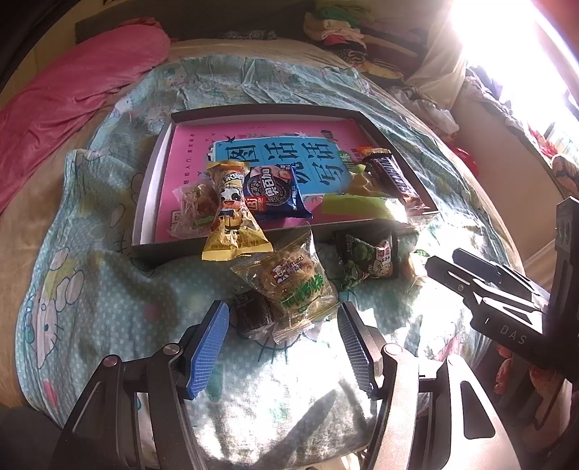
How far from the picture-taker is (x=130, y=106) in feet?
1.051

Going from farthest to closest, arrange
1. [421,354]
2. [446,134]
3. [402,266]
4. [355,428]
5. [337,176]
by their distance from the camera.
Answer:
[446,134] → [337,176] → [402,266] → [421,354] → [355,428]

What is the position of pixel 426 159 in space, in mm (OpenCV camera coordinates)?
(241, -151, 304)

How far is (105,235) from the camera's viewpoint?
0.174m

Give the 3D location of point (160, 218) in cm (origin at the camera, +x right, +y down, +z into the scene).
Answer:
(-11.8, -2.7, 18.8)

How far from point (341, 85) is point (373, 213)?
0.524 meters

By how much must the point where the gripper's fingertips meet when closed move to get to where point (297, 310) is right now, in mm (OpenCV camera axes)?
(9, 8, 18)

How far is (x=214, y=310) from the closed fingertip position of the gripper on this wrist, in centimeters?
4.4

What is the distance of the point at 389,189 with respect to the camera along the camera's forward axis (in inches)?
7.91

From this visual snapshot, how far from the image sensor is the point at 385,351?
0.243 ft

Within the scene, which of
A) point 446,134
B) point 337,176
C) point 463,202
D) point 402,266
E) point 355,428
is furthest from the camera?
point 446,134

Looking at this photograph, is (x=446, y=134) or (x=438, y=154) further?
(x=446, y=134)

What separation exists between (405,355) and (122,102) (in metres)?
0.573

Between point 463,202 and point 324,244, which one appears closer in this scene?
point 324,244

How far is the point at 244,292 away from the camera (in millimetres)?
162

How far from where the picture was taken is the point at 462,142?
3.456ft

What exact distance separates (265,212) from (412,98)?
5.350 feet

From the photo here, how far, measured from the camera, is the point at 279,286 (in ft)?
0.473

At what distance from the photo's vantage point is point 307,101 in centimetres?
38.3

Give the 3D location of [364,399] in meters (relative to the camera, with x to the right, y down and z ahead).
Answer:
(0.063, 0.121, 0.140)

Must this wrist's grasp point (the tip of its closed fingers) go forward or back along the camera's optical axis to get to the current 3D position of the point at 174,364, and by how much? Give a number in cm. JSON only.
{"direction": "back", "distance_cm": 6.3}

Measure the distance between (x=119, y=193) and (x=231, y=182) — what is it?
148 mm

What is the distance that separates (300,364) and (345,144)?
0.283 metres

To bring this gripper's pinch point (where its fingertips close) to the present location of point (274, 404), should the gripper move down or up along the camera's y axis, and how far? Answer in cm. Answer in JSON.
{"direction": "down", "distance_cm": 7.9}

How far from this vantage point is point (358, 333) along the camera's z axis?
0.089m

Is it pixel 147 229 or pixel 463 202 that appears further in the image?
pixel 463 202

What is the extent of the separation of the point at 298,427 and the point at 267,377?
49mm
